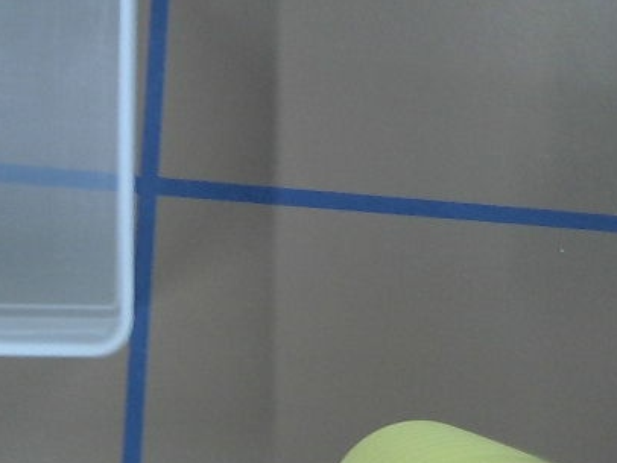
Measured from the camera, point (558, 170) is 425 mm away.
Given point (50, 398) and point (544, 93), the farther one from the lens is point (544, 93).
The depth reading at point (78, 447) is 368 mm.
